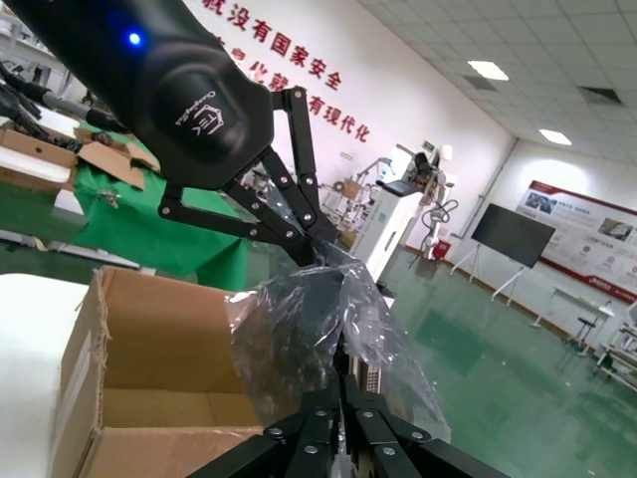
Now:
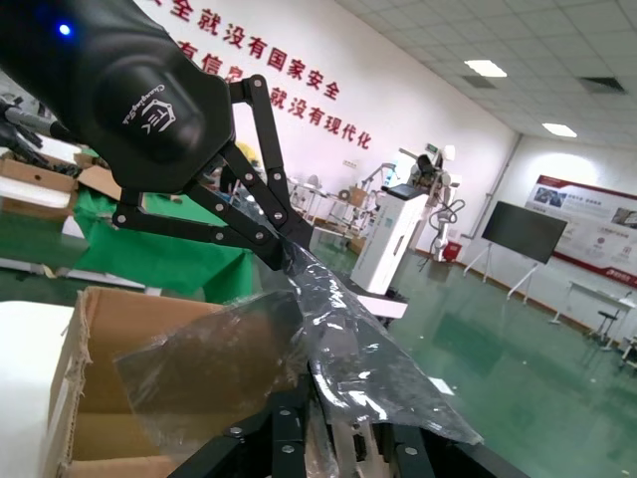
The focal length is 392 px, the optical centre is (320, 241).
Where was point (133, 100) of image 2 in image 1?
[187, 104]
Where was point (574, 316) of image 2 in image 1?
[555, 320]
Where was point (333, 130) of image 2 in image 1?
[332, 121]
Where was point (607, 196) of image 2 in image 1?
[596, 206]
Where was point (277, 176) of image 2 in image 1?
[309, 181]
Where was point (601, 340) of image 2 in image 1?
[578, 345]
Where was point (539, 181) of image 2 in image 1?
[532, 186]
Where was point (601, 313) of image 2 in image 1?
[581, 319]
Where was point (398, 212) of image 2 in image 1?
[392, 208]
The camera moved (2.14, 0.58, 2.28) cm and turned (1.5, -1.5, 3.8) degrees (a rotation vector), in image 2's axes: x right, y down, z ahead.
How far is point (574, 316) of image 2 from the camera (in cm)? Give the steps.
Same point in image 1: (555, 320)
Lens distortion: small
Corrected for the turn = (555, 320) rotated by (-1.5, 1.5, -3.8) degrees = (576, 316)
Shift in x = 576 − 574 = 2 px, too small to triangulate
Estimated depth ≈ 581.4 cm
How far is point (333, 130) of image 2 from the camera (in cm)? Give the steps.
Same point in image 1: (332, 121)
Lens distortion: small
Corrected for the turn = (332, 121) rotated by (-1.5, 1.5, -3.8) degrees = (335, 131)
Shift in x = 335 − 333 = 2 px, too small to triangulate
Estimated depth ≈ 640.6 cm
